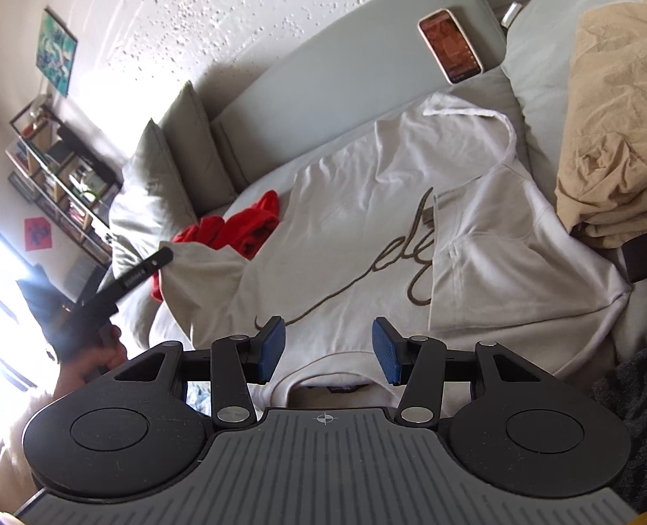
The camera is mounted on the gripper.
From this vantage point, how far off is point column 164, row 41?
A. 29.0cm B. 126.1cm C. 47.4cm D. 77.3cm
D
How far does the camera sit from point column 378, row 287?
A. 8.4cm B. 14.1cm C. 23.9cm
C
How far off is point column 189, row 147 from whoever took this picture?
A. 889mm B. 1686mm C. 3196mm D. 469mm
A
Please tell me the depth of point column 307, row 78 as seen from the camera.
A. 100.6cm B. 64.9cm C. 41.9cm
B
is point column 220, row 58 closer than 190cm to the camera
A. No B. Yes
B
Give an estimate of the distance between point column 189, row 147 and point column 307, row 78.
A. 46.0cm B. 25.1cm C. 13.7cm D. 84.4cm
A
